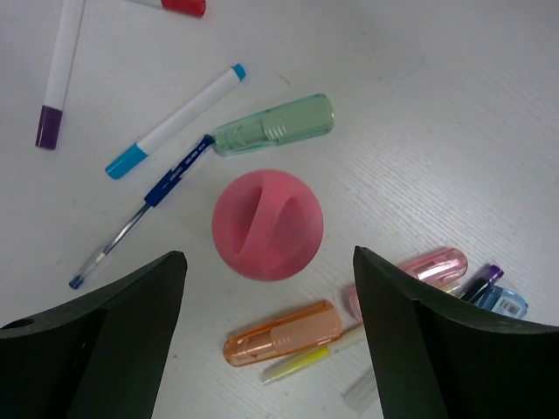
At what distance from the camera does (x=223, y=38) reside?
248 mm

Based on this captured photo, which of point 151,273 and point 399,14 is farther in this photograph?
point 399,14

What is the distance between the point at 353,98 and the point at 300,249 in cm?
15.9

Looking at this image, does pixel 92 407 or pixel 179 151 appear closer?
pixel 92 407

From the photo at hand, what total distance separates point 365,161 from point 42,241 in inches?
9.59

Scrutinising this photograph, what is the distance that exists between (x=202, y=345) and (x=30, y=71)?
0.239 m

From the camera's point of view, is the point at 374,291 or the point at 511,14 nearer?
the point at 374,291

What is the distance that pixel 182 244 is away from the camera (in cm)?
24.9

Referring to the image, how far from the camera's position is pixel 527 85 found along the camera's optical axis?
240 millimetres

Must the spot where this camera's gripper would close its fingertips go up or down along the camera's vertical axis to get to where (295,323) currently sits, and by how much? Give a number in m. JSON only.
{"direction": "down", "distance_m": 0.057}

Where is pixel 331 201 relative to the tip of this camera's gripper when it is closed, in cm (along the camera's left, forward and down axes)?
(-4.1, 9.6, -2.7)

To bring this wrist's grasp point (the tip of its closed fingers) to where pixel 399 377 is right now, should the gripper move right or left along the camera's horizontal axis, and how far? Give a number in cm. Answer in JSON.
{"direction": "right", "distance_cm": 3.8}

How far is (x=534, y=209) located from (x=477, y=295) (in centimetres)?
7.3

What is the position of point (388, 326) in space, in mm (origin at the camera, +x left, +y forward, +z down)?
(-32, 104, 35)

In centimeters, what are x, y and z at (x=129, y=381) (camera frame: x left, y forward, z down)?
(4.2, 9.5, 4.7)

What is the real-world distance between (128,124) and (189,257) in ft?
0.350

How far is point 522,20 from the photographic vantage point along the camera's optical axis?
0.787 feet

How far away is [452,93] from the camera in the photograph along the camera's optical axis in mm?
242

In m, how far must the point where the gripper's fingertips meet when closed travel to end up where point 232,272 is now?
0.106

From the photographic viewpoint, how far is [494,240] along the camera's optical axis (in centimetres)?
24.1

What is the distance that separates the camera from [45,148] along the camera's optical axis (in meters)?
0.253

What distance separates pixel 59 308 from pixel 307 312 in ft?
0.571

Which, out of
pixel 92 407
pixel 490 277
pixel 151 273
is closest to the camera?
pixel 92 407

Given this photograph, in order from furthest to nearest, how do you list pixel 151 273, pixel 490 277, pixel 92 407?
pixel 490 277
pixel 151 273
pixel 92 407

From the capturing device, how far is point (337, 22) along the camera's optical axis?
0.803 feet

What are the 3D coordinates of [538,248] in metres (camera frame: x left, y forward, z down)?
(-0.180, 0.239, 0.025)

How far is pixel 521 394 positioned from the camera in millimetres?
51
